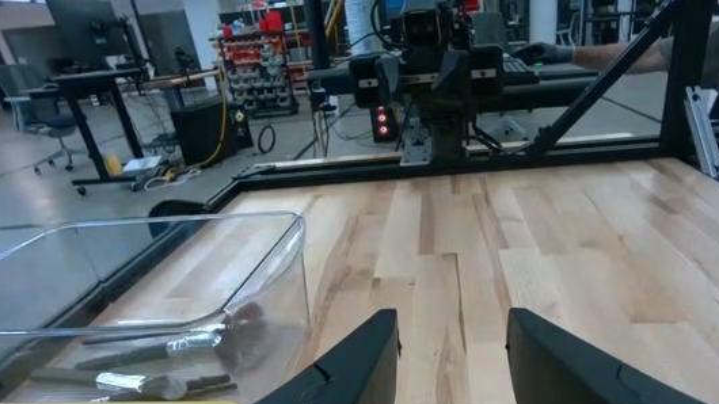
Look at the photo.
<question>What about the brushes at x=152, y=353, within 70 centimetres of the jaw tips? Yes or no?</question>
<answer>yes</answer>
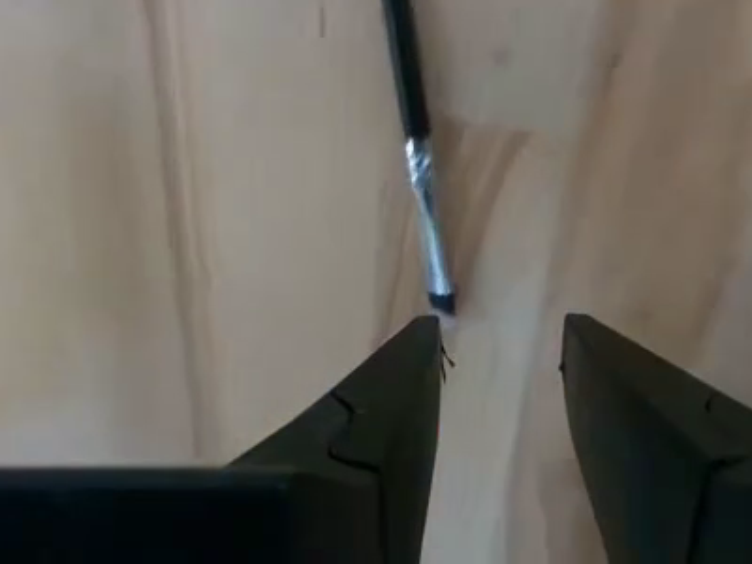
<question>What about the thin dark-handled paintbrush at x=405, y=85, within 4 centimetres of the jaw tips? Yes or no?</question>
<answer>no</answer>
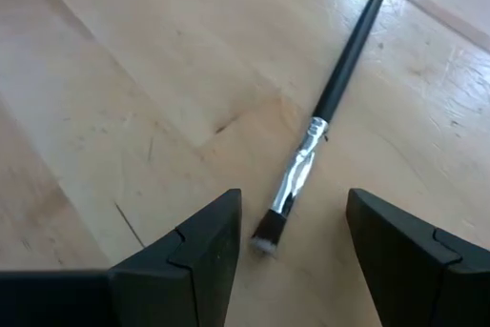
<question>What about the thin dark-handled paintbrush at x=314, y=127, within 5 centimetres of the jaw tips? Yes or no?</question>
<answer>yes</answer>
